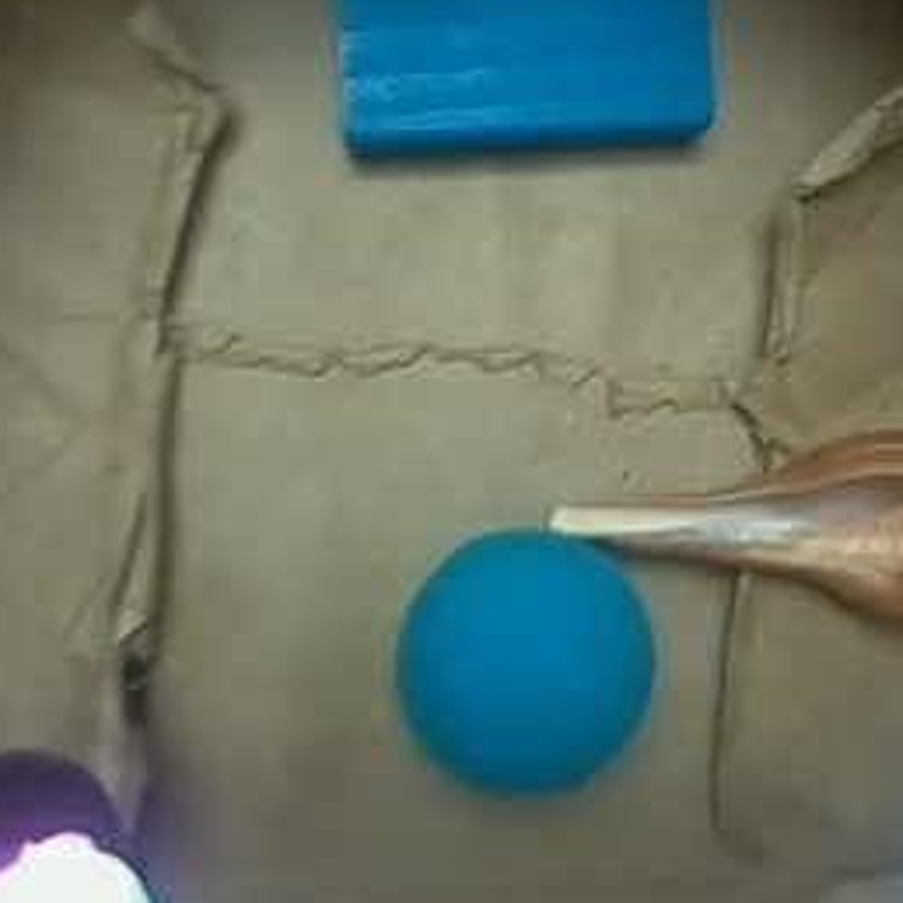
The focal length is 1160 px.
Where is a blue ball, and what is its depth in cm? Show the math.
Location: (530, 656)
Edges: (526, 533), (526, 792)
Size in pixels = 792 - 533 = 259 px
Real size ~ 3.9 cm
Depth = focal length * real size / size in pixels = 1160 * 3.9 / 259 = 17.5 cm
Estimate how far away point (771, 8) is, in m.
0.202
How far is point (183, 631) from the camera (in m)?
0.189
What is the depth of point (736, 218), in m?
0.204
